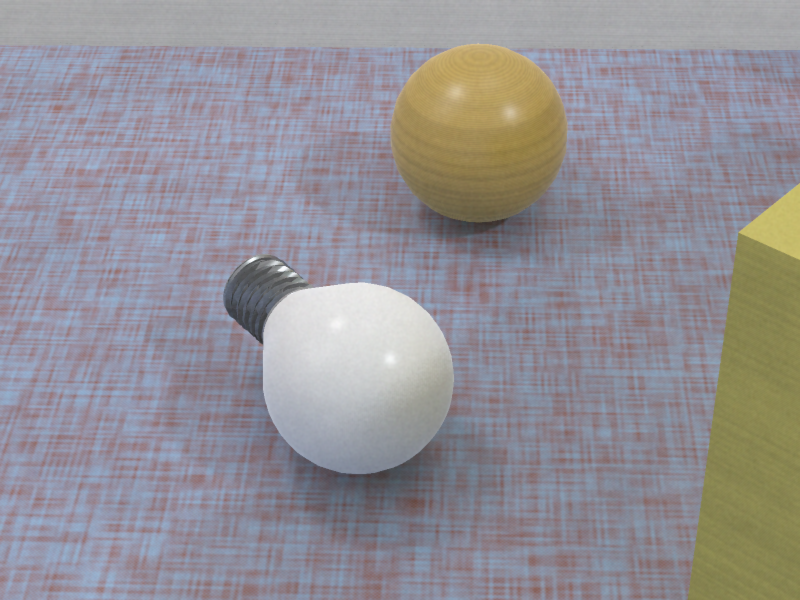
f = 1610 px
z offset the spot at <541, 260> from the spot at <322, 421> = 4.8 in
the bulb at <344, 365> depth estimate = 18.6 in
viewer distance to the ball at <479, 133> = 22.5 in
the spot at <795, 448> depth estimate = 13.2 in
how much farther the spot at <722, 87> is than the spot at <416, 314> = 8.1 in
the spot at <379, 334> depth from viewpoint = 18.7 in
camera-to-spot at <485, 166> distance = 22.6 in
